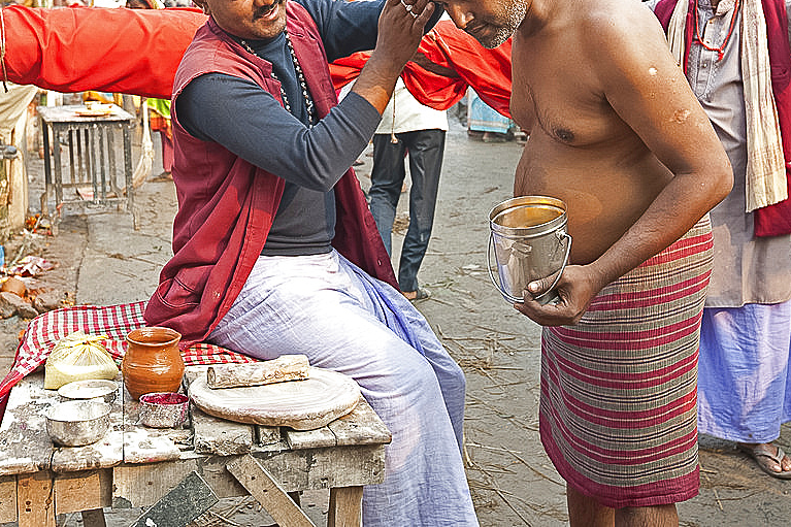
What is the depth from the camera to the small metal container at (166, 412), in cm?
221.3
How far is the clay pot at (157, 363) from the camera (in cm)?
228.3
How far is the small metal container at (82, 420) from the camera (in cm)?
205.7
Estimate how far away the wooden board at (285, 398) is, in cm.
218.4
